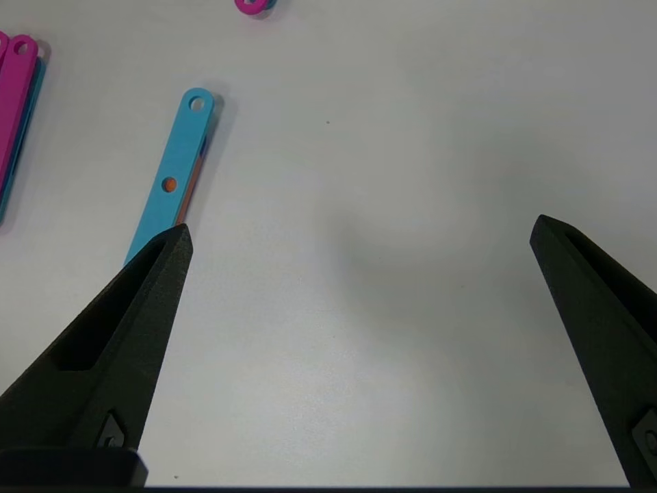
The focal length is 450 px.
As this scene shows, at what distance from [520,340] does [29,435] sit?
0.219 m

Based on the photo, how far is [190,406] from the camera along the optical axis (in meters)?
0.248

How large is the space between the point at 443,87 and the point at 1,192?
27.6 centimetres

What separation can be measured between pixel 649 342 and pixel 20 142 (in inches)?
13.35

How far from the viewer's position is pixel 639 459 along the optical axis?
78 mm

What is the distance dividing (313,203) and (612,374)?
187 mm

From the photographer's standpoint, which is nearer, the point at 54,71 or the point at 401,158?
the point at 401,158

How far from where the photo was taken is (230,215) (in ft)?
0.853

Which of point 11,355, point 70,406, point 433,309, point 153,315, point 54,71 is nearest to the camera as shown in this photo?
point 70,406

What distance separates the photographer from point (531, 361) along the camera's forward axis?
0.226 m

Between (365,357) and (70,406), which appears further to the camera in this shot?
(365,357)

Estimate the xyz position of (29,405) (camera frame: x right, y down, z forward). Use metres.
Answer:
(-0.046, 0.025, 0.068)

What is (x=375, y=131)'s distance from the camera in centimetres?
25.5

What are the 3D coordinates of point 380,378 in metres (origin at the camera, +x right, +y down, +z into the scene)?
(0.028, 0.070, 0.235)

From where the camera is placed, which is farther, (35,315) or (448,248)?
(35,315)

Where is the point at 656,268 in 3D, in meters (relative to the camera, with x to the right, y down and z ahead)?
(0.167, 0.011, 0.225)

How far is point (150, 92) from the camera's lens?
10.94 inches

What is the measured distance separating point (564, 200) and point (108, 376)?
0.767ft

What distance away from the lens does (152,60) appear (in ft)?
0.921

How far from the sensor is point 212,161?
0.266 metres

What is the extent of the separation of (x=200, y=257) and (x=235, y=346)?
56 mm

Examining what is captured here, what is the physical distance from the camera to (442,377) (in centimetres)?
23.1

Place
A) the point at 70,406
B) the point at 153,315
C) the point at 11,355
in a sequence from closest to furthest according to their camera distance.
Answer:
the point at 70,406
the point at 153,315
the point at 11,355
